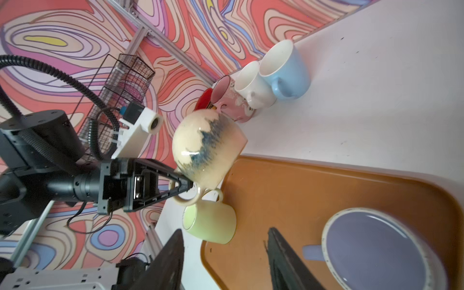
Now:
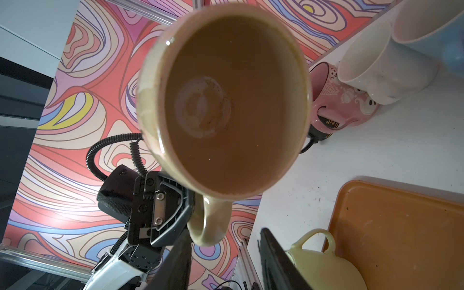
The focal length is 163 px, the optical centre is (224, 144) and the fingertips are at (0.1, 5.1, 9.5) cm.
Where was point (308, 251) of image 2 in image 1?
[207, 201]
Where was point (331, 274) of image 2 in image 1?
[218, 214]
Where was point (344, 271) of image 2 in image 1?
[225, 211]
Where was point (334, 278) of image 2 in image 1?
[219, 213]
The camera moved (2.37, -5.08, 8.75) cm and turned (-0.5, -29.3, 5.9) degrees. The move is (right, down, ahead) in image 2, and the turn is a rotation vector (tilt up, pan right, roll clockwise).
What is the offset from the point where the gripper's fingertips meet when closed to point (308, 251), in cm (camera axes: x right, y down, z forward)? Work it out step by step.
Same point in image 1: (207, 201)
Lens distortion: small
With the camera's turn undone = (207, 201) rotated by (0.5, 29.3, -5.9) degrees = (301, 202)
Disparity in y = 202 - 251 = -49 px
Pixels from centre = 202 - 144 = 58 px
Depth = (focal length * move down - pixels from centre * move ahead) / disparity = (163 * (-5.08) - 58 * 8.75) / (-49) = (-828.04 - 507.5) / (-49) = -1335.54 / (-49) = 27.3 cm
Right of the camera ~ 14.3 cm
Down from the camera ~ 16.8 cm
From the fingertips = (right, down, depth) - fingertips = (14.3, 16.8, 27.3) - (0.1, 5.1, 9.5) = (14.2, 11.7, 17.8) cm
Is that point where the fingertips would close? no
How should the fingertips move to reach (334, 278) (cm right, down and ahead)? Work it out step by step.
Same point in image 1: (219, 213)
Lens distortion: small
With the camera's turn undone = (219, 213) rotated by (0.5, 29.3, -5.9) degrees = (317, 216)
Disparity in y = 216 - 278 = -62 px
Pixels from centre = 216 - 144 = 72 px
Depth = (focal length * move down - pixels from centre * move ahead) / disparity = (163 * (-5.08) - 72 * 8.75) / (-62) = (-828.04 - 630) / (-62) = -1458.04 / (-62) = 23.5 cm
Right of the camera ~ 16.0 cm
Down from the camera ~ 18.0 cm
From the fingertips = (right, down, depth) - fingertips = (16.0, 18.0, 23.5) - (0.1, 5.1, 9.5) = (15.9, 12.9, 14.0) cm
Is that point where the fingertips would close? no
